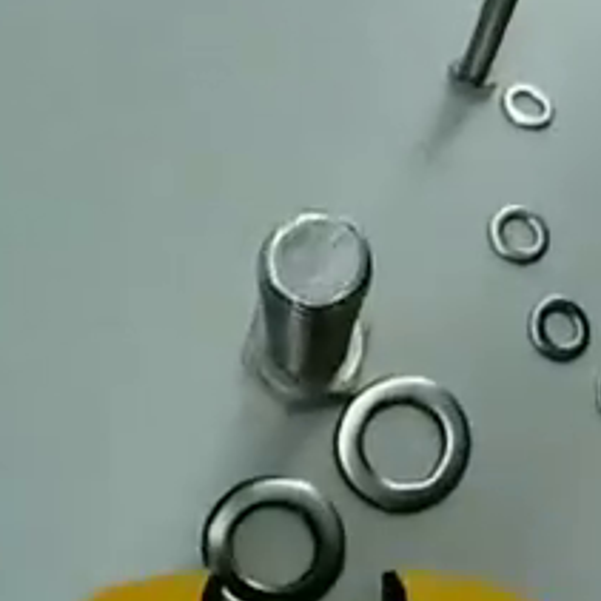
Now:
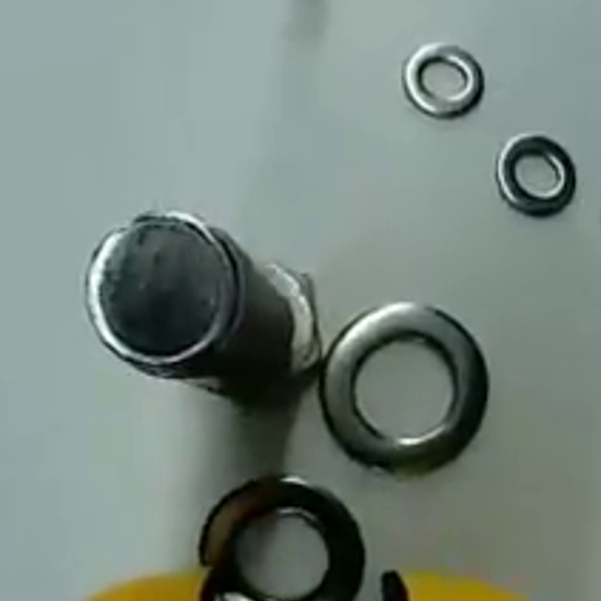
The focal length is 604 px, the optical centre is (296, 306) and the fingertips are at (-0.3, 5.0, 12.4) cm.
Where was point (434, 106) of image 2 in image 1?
[504, 250]
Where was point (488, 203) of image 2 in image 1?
[516, 335]
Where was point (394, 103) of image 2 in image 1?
[475, 237]
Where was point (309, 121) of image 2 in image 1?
[408, 222]
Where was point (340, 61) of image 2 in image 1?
[446, 190]
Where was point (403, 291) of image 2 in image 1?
[427, 372]
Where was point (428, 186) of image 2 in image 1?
[475, 306]
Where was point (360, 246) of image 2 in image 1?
[408, 329]
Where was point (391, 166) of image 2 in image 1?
[454, 281]
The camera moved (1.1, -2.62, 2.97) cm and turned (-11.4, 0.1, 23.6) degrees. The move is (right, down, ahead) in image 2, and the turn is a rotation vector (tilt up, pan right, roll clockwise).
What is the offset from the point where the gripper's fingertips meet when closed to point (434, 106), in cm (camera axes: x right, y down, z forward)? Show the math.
Same point in image 1: (504, 250)
Lens distortion: large, but it mostly cancels out here
With the camera's turn undone = (504, 250) rotated by (11.4, -0.1, -23.6) degrees = (447, 44)
Shift in y = 44 - 106 = -62 px
Pixels from centre = 44 - 306 = -262 px
Depth = (focal length * move down - pixels from centre * move ahead) / shift = (604 * (-2.62) - (-262) * 2.97) / (-62) = (-1582.48 - (-778.14)) / (-62) = -804.34 / (-62) = 13.0 cm
Right of the camera ≈ 3.1 cm
Down from the camera ≈ -4.5 cm
Offset = (right, down, depth) - fingertips = (3.1, -4.5, 13.0) - (-0.3, 5.0, 12.4) = (3.4, -9.5, 0.6) cm
If I closed now, would that point be between the fingertips? no
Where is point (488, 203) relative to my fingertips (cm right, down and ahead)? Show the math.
Same point in image 1: (516, 335)
Lens distortion: small
With the camera's turn undone = (516, 335) rotated by (11.4, -0.1, -23.6) degrees = (489, 124)
Shift in y = 124 - 203 = -79 px
Pixels from centre = 124 - 306 = -182 px
Depth = (focal length * move down - pixels from centre * move ahead) / shift = (604 * (-2.62) - (-182) * 2.97) / (-79) = (-1582.48 - (-540.54)) / (-79) = -1041.94 / (-79) = 13.2 cm
Right of the camera ≈ 4.4 cm
Down from the camera ≈ -2.4 cm
Offset = (right, down, depth) - fingertips = (4.4, -2.4, 13.2) - (-0.3, 5.0, 12.4) = (4.7, -7.4, 0.8) cm
If I closed now, would that point be between the fingertips? no
